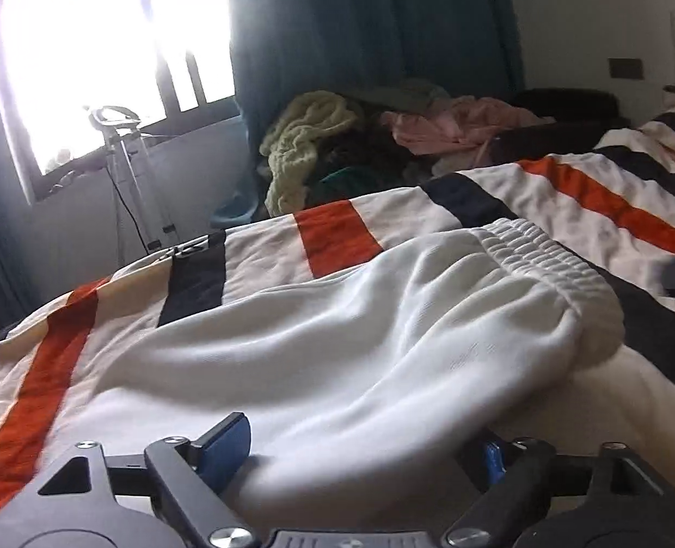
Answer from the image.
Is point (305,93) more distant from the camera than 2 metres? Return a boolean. false
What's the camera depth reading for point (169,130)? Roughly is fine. Approximately 1.6 metres.
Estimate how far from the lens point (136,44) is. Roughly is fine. That's 1.4 metres.
